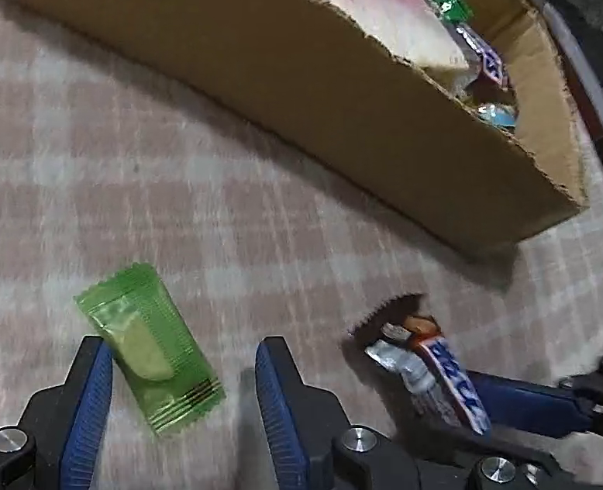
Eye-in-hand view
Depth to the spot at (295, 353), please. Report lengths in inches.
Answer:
5.9
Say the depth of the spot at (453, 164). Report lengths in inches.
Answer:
6.3
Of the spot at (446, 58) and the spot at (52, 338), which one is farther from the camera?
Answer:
spot at (446, 58)
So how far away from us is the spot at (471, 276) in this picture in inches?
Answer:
8.5
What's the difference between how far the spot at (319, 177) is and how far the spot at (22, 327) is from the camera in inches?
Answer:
2.9
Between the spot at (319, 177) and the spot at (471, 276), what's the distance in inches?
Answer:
3.6
